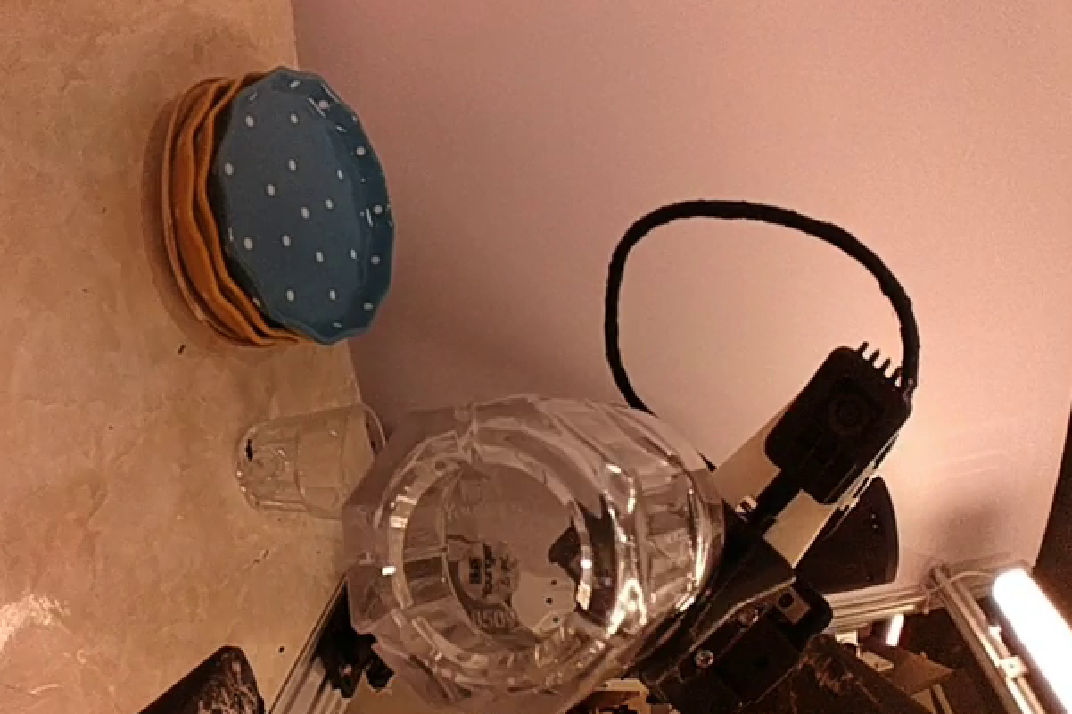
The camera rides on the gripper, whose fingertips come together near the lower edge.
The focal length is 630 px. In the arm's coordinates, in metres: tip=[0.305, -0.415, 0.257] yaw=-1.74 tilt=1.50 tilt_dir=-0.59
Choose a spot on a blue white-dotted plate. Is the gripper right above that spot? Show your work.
Blue white-dotted plate: pixel (296, 182)
Where the gripper would land: left of the picture
Error right in the picture ≈ 0.097 m
Error up in the picture ≈ 0.341 m
Picture right, in the arm's axes = (cos(yaw), sin(yaw)) = (cos(-1.74), sin(-1.74)) = (-0.168, -0.986)
Picture up, in the arm's axes = (-sin(yaw), cos(yaw)) = (0.986, -0.168)
Move = error right · picture right + error up · picture up = 0.097 · (-0.168, -0.986) + 0.341 · (0.986, -0.168) = (0.320, -0.153) m
Target = tip + move = (0.305, -0.415) + (0.320, -0.153) = (0.625, -0.568) m
Length of the move = √(0.320² + (-0.153)²) = 0.355 m
Lined up (within 0.02 m)? 0.355 ≥ 0.02, so no
